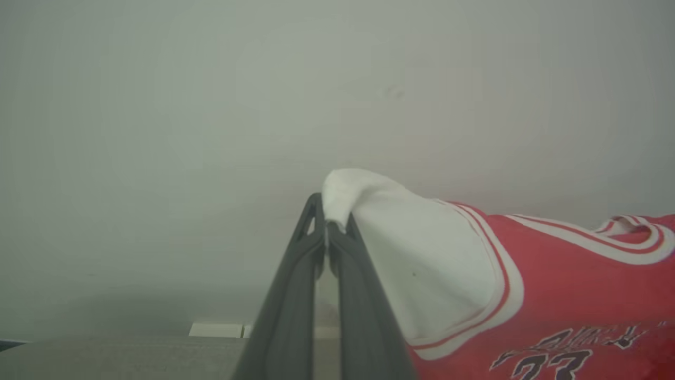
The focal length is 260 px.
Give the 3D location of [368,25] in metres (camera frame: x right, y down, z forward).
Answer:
(0.030, -0.144, 0.238)

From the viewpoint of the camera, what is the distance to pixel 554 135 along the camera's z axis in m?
0.29

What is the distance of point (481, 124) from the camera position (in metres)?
0.28

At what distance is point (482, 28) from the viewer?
0.24 metres

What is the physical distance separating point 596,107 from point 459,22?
191mm

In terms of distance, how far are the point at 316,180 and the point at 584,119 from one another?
12.31 inches

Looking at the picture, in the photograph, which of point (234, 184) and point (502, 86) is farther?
point (234, 184)

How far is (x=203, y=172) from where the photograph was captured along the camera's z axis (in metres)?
0.32

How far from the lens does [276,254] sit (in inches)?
14.98

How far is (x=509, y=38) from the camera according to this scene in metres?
0.24

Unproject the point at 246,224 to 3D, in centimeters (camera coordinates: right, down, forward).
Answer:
(-12.2, 6.0, 35.4)

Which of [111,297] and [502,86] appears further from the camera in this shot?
[111,297]

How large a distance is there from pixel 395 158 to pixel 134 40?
0.29 metres

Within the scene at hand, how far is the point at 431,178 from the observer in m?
0.32

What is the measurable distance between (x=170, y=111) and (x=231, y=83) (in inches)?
3.08

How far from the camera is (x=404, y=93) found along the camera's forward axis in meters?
0.27

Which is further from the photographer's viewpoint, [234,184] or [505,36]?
[234,184]

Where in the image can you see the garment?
(553, 285)
